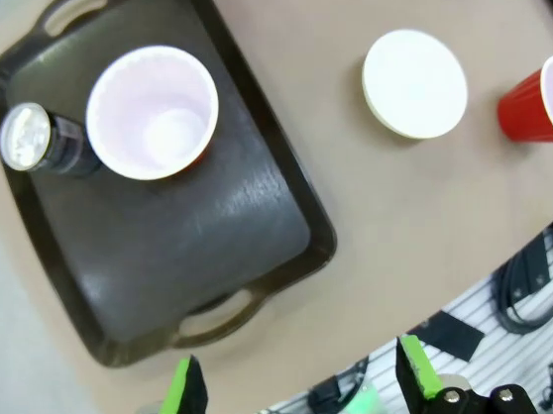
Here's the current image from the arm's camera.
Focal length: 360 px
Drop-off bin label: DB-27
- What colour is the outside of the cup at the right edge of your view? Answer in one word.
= Red
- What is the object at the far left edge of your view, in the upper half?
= It is a dark can with a silvery top.
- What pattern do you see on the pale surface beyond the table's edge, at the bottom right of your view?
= It has a pattern of parallel stripes or ridges.
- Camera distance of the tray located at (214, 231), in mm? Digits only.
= 355
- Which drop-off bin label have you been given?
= The drop-off bin label is DB-27.
